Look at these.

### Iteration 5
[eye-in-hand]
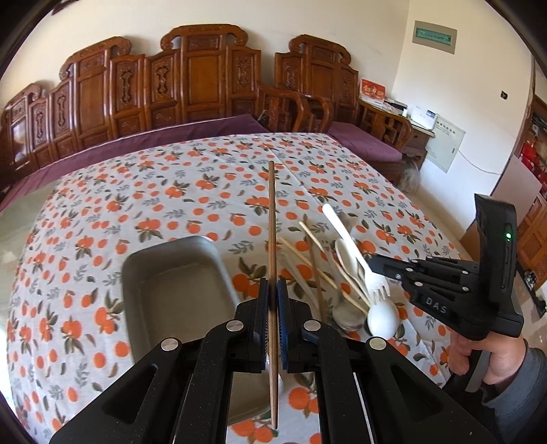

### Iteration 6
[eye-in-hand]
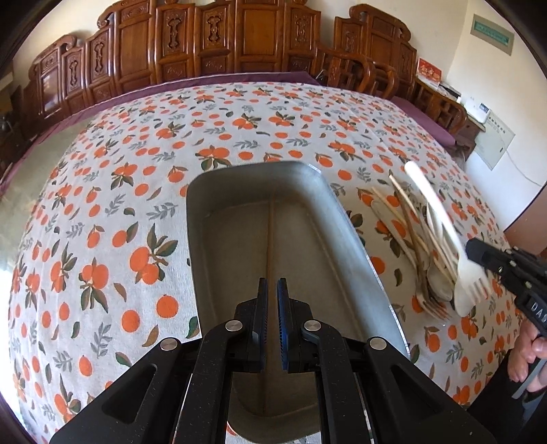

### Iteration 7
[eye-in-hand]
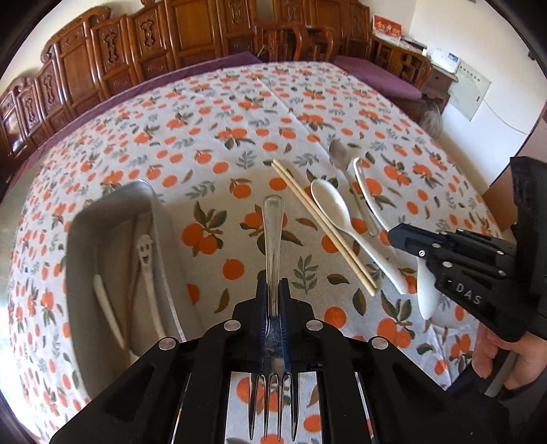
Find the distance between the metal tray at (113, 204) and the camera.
184 mm.

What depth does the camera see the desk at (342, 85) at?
416 mm.

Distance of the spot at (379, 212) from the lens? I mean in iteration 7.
231 mm.

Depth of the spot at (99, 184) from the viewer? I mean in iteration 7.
249 mm.

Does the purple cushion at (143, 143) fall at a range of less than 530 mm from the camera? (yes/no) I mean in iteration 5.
No.

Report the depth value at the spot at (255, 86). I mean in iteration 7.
386 mm.

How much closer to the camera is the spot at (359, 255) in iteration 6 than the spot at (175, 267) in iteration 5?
115 mm.

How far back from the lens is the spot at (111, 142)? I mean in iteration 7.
303 mm.

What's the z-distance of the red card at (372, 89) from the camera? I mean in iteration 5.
1308 mm.

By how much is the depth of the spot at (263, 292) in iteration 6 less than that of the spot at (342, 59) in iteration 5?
1005 mm.

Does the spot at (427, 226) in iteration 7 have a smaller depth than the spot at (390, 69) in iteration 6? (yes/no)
Yes.

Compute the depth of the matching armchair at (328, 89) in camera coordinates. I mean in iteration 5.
1226 mm.

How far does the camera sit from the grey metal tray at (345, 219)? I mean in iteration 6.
162 mm.

